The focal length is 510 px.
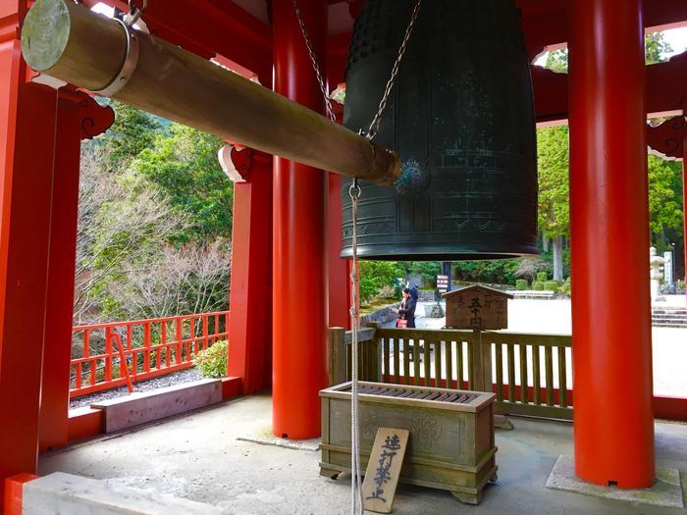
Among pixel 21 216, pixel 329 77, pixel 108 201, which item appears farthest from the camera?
pixel 108 201

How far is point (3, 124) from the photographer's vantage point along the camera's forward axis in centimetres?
310

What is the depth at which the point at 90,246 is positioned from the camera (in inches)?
412

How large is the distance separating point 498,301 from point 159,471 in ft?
10.9

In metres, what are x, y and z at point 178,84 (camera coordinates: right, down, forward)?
(-0.31, -0.32, 0.96)

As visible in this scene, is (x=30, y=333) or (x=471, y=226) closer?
(x=471, y=226)

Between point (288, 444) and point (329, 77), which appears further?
point (329, 77)

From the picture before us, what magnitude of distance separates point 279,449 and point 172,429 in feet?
3.90

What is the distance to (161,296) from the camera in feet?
38.2

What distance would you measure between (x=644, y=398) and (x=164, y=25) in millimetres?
4483

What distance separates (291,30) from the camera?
176 inches

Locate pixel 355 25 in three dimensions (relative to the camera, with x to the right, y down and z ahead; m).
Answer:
(0.06, -1.09, 2.40)

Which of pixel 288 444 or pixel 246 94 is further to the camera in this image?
pixel 288 444

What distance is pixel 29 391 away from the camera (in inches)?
122

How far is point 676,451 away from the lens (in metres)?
4.14

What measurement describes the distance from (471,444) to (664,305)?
1838cm

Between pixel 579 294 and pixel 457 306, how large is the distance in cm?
171

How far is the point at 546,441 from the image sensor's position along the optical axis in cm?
446

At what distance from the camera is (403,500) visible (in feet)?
10.7

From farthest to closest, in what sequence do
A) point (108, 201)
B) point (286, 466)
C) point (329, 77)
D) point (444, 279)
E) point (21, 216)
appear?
point (444, 279) > point (108, 201) > point (329, 77) > point (286, 466) > point (21, 216)

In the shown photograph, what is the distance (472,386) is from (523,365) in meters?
0.55

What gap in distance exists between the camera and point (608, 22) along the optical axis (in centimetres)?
340

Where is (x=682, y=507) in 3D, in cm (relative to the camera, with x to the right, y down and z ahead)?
(204, 150, 308)
